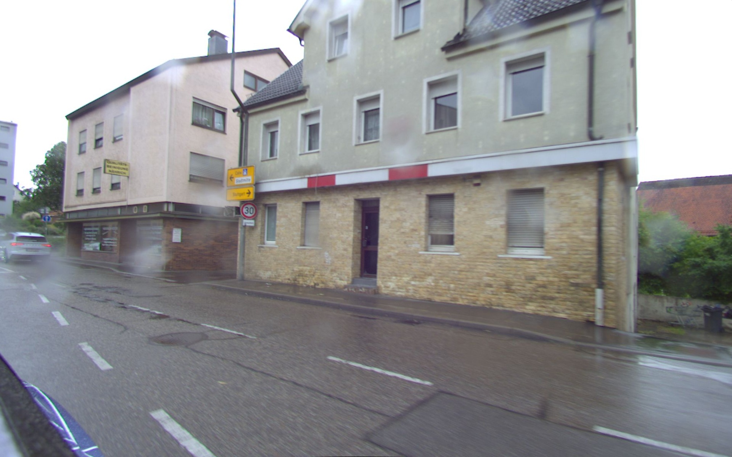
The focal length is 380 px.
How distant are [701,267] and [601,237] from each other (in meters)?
16.1

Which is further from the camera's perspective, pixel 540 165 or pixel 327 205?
pixel 327 205

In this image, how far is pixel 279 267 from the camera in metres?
13.2

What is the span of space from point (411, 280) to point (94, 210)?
21.8 metres

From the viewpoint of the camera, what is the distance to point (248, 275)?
46.5ft

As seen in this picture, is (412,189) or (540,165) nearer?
(540,165)

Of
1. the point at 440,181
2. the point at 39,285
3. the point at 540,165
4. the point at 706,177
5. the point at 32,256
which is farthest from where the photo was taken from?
the point at 706,177

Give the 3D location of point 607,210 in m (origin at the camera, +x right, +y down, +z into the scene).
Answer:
(4.91, -0.32, 7.56)

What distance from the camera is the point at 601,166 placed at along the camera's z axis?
7684mm

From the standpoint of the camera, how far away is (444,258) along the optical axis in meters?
9.57

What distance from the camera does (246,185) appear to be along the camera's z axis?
13561mm

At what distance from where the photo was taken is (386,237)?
1063 centimetres

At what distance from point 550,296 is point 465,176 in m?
3.27

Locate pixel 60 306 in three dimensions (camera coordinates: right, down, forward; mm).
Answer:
(-6477, 1675, 8228)

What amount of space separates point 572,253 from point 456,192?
2.90 metres

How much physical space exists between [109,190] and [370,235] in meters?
18.5

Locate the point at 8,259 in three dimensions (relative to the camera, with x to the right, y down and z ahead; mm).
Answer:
(-17448, 1556, 18872)

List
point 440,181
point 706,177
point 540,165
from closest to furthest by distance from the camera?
point 540,165 → point 440,181 → point 706,177

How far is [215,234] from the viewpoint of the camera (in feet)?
64.9

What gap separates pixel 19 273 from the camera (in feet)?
50.3

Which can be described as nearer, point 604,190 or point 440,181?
point 604,190

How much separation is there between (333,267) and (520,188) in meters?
5.84

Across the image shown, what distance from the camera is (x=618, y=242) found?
24.4ft
